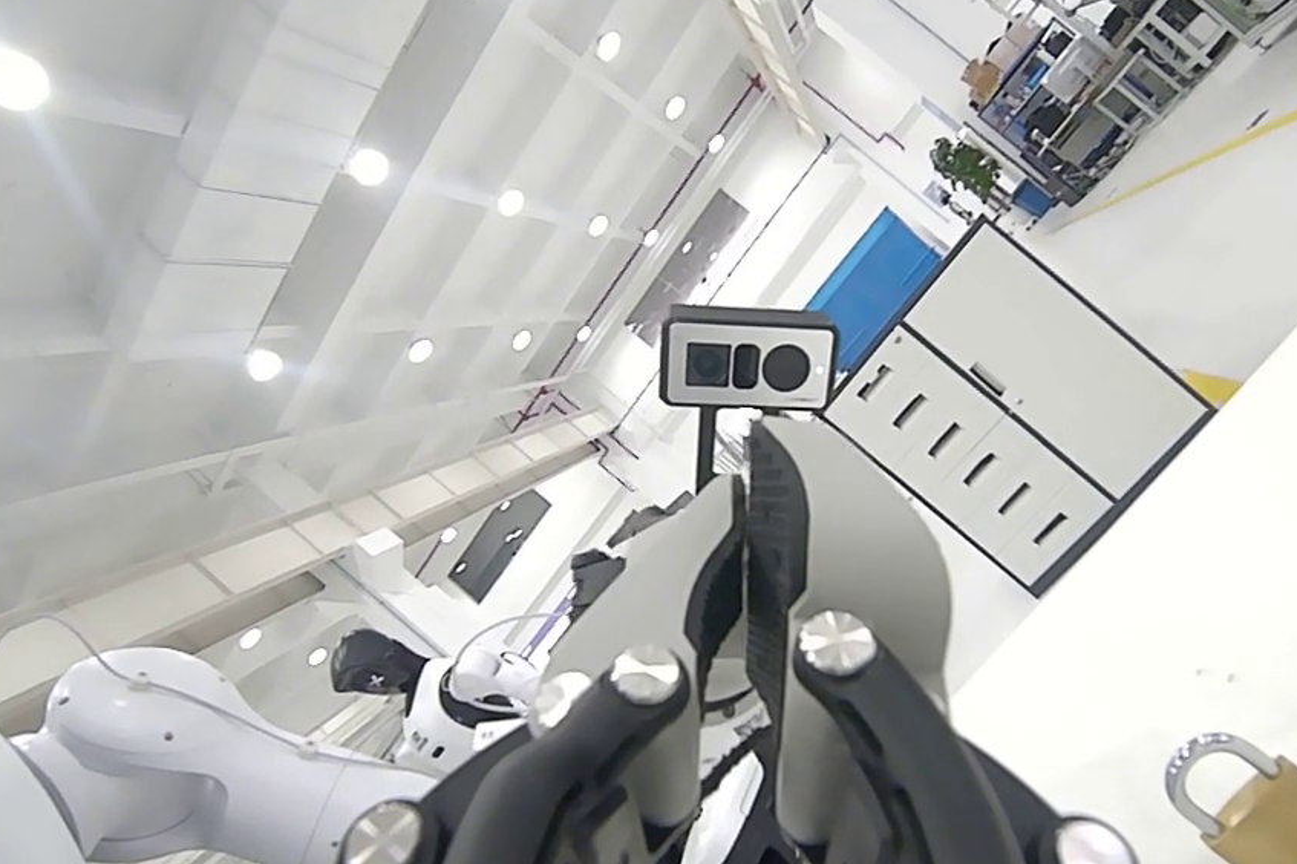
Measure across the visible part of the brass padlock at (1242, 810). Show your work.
True size ≈ 4.4 cm
Endpoints: (1211, 851), (1284, 757)
Size in the image = √((1284 − 1211)² + (851 − 757)²) = 119 px
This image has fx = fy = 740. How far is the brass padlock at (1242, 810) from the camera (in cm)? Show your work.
Distance from the camera = focal length × true size / size in the image = 740 × 4.4 / 119 = 27.4 cm
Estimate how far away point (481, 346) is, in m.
6.758
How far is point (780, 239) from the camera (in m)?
7.145
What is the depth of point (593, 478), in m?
7.798
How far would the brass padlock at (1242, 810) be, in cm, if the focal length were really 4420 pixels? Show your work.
Distance from the camera = focal length × true size / size in the image = 4420 × 4.4 / 119 = 163.4 cm
